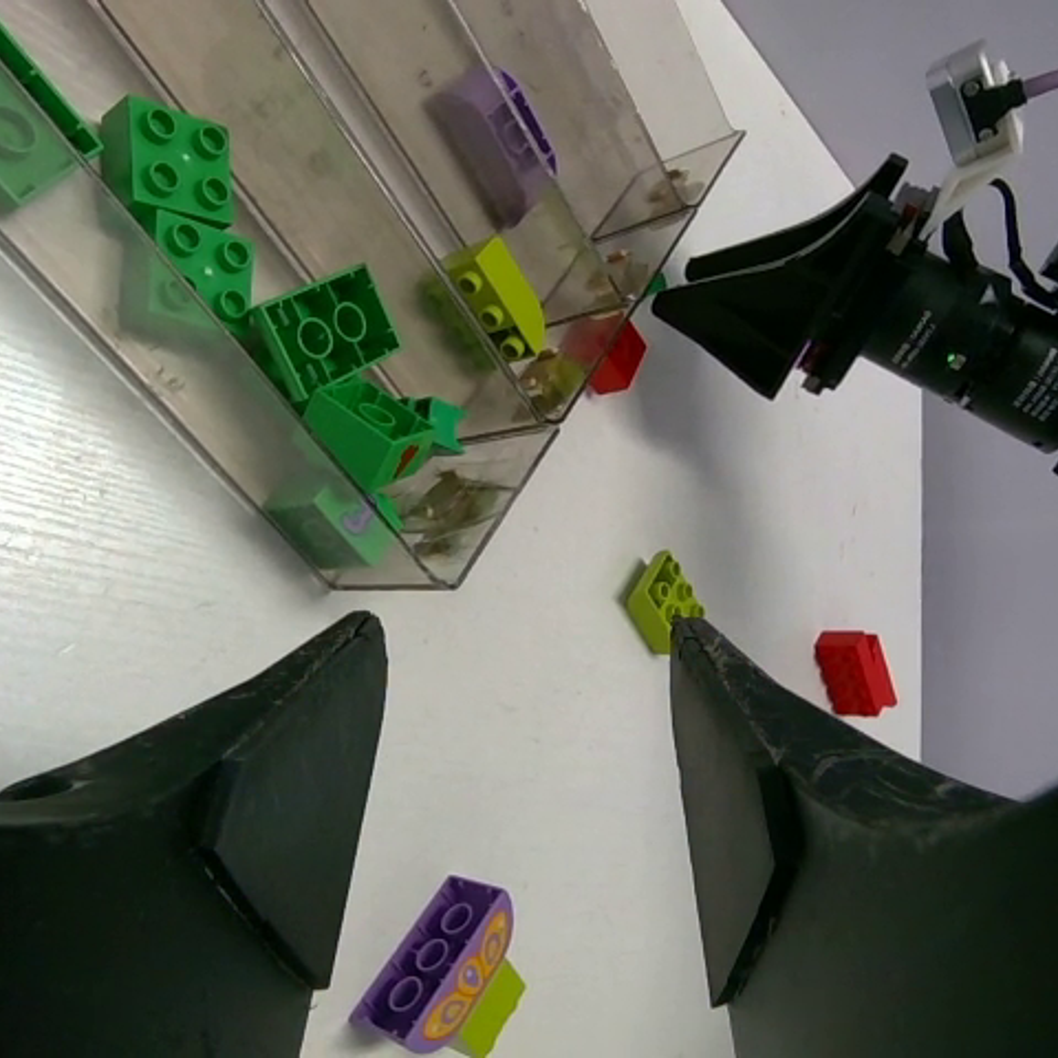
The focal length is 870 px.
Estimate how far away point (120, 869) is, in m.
0.060
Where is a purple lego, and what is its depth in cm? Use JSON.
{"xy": [428, 986], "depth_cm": 30.8}
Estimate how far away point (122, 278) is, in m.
0.231
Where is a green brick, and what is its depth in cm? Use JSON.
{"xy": [164, 155], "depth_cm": 25.7}
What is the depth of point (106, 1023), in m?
0.064
